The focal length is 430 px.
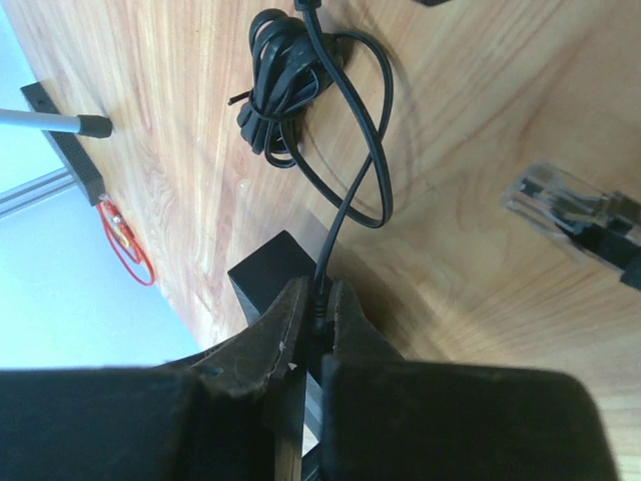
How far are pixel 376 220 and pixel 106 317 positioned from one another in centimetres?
78.1

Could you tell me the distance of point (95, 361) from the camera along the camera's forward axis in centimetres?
75.8

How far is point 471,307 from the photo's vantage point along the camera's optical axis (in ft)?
0.416

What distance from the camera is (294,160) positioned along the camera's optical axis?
147 mm

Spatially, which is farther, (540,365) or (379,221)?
(379,221)

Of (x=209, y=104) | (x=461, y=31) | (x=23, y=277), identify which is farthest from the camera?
(x=23, y=277)

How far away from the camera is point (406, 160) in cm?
11.7

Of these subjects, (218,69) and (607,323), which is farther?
(218,69)

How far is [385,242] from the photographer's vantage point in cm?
14.5

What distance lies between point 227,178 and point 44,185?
30.26 inches

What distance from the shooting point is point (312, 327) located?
11.0 cm

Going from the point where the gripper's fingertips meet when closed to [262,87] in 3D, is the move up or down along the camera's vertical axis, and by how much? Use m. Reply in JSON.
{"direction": "up", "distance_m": 0.060}

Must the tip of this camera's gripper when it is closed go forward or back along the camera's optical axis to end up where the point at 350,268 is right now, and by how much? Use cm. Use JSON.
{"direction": "forward", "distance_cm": 2.4}

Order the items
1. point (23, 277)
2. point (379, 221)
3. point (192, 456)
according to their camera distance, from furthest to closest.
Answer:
1. point (23, 277)
2. point (379, 221)
3. point (192, 456)

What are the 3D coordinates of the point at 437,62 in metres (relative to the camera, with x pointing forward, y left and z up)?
(0.093, -0.026, 0.039)

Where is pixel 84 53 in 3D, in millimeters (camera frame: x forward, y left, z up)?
(331, 181, 144)

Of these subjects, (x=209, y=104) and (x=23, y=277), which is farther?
(x=23, y=277)

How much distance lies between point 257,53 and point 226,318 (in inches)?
13.57

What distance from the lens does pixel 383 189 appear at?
12.2 centimetres

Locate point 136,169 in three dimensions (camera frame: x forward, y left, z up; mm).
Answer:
(401, 170, 65)

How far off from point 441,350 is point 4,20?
0.667 meters

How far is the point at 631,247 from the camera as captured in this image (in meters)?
0.063

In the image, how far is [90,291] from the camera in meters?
0.800

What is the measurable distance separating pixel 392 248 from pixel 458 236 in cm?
3.1

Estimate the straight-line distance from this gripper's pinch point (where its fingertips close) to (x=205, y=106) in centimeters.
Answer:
11.0

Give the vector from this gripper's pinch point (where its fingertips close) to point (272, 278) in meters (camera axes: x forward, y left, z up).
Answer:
(0.018, 0.016, 0.003)
